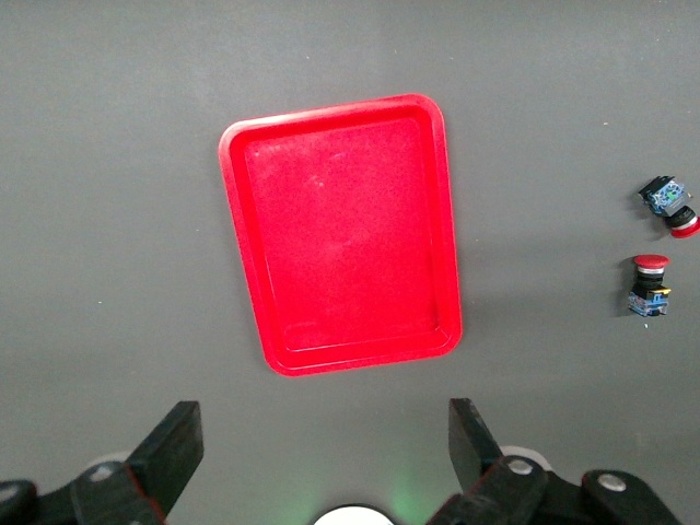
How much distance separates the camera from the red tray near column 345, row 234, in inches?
21.6

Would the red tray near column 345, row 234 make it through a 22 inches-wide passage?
Yes

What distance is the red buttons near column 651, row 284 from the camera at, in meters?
0.549

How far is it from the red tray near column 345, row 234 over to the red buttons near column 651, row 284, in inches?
15.9

